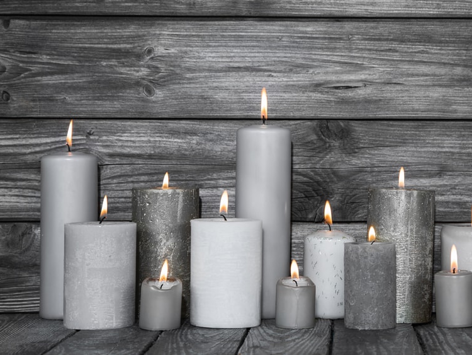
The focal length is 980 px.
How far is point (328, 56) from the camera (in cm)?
134.9
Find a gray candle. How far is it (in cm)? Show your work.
Pixel: (410, 246)
Opposite edges: (401, 169), (420, 321)
Span in pixels = sqrt((420 - 401)^2 + (321 - 169)^2) = 153 px
Physical span ≈ 19.2 cm
Depth = focal length * physical span / span in pixels = 980 * 19.2 / 153 = 123.0 cm
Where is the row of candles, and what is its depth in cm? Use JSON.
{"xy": [327, 260], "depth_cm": 122.7}
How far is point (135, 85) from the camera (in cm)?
135.0
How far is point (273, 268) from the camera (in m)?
1.247
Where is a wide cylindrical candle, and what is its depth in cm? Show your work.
Pixel: (60, 211)
Opposite edges: (44, 317), (73, 152)
Span in pixels = sqrt((73 - 44)^2 + (317 - 152)^2) = 168 px
Physical span ≈ 21.4 cm
Depth = focal length * physical span / span in pixels = 980 * 21.4 / 168 = 124.8 cm
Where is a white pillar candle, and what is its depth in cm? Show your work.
Pixel: (266, 199)
Opposite edges: (262, 114), (274, 316)
Span in pixels = sqrt((274 - 262)^2 + (316 - 114)^2) = 202 px
Physical span ≈ 25.6 cm
Depth = focal length * physical span / span in pixels = 980 * 25.6 / 202 = 124.2 cm
